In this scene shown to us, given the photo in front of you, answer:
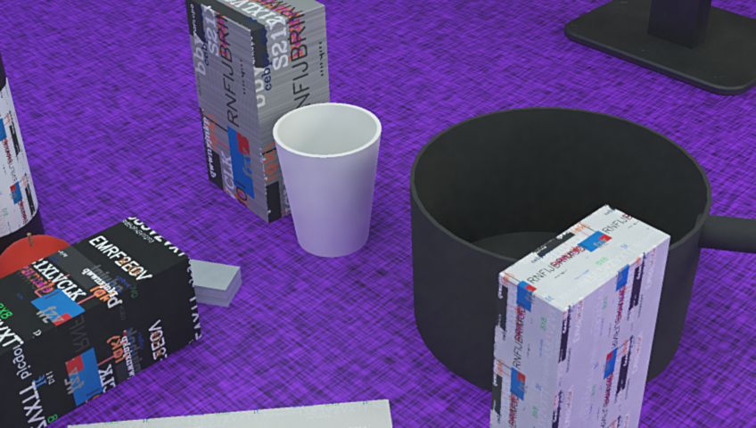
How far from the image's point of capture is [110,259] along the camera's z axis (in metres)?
0.711

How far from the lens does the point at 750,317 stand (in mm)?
760

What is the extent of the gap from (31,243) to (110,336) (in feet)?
0.351

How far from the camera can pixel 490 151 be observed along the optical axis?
2.616 ft

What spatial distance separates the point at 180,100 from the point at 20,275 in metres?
0.386

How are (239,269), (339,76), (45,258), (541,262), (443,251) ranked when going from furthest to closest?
(339,76) > (239,269) > (45,258) > (443,251) > (541,262)

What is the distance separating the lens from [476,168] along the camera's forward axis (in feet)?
2.623

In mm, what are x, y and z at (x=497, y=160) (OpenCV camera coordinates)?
(92, -41, 804)

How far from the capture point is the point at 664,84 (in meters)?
1.058

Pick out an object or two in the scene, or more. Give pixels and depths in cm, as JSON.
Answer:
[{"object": "box", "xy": [254, 88], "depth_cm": 79.9}]

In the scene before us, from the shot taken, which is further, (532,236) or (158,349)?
(532,236)

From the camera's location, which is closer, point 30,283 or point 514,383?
point 514,383

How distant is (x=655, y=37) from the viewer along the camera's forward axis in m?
1.126

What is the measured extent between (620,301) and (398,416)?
219mm

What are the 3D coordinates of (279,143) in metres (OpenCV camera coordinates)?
(-0.073, -0.053, 0.781)

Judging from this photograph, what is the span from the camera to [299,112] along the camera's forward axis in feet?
2.699

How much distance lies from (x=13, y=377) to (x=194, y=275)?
0.172 metres

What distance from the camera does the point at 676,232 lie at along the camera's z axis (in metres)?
0.757
